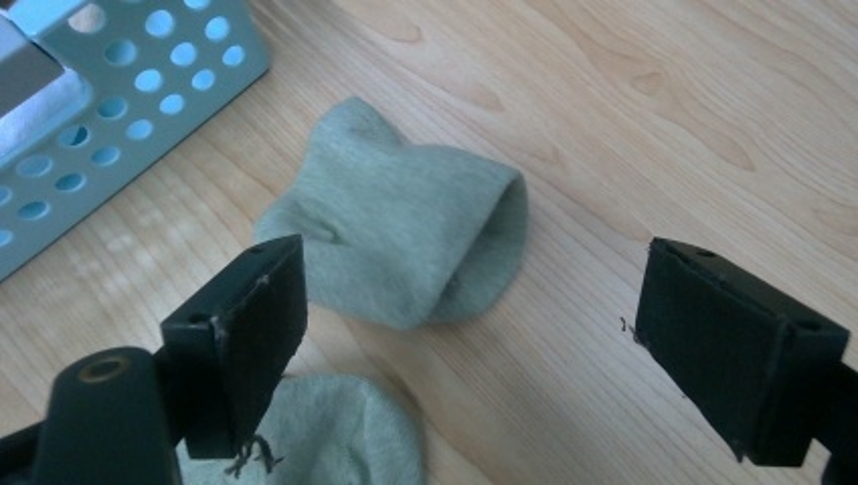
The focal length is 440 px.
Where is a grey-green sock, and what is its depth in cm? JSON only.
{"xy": [405, 213], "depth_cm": 14.5}
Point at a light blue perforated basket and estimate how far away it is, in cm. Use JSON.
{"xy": [162, 57], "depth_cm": 14.8}
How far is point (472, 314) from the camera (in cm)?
16.5
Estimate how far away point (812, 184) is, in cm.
19.0
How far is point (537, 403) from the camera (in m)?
0.163
